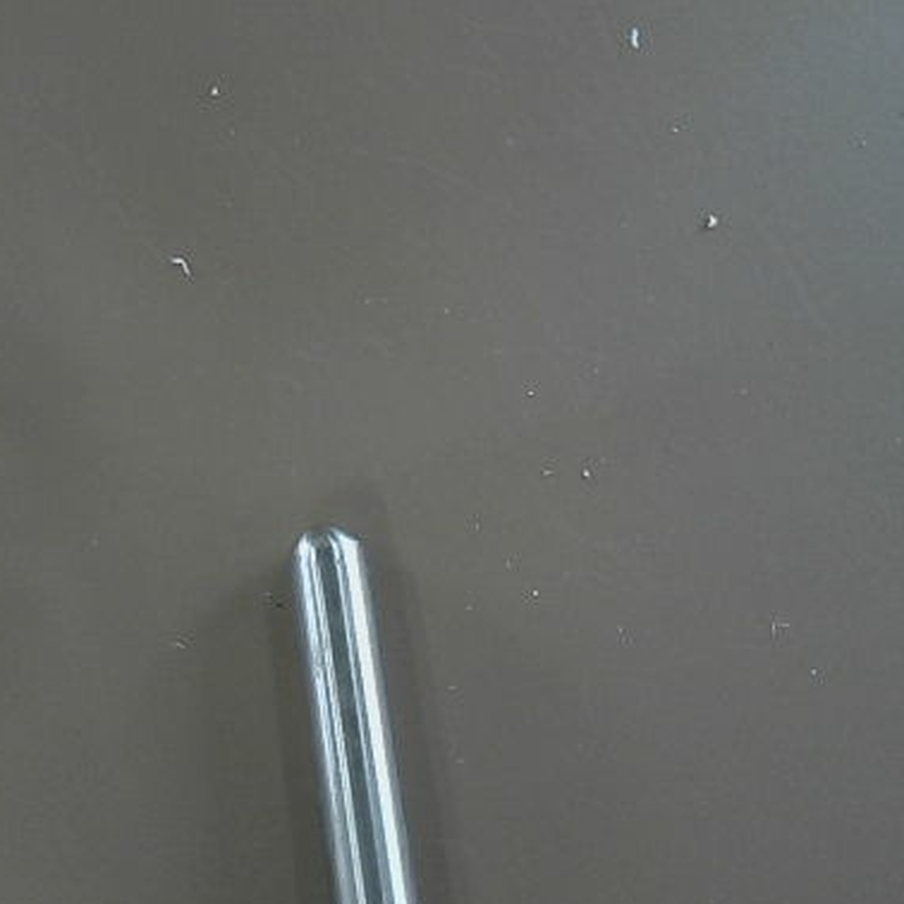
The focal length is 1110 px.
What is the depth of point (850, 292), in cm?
36.8
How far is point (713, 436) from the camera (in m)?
0.36
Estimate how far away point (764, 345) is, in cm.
36.4
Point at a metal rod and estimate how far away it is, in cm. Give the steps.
Position in the image: (362, 807)
Opposite edges: (318, 758), (392, 747)
Apparent size = sqrt((392 - 318)^2 + (758 - 747)^2) = 75 px
Physical size ≈ 2.2 cm
Distance = focal length * physical size / apparent size = 1110 * 2.2 / 75 = 32.6 cm
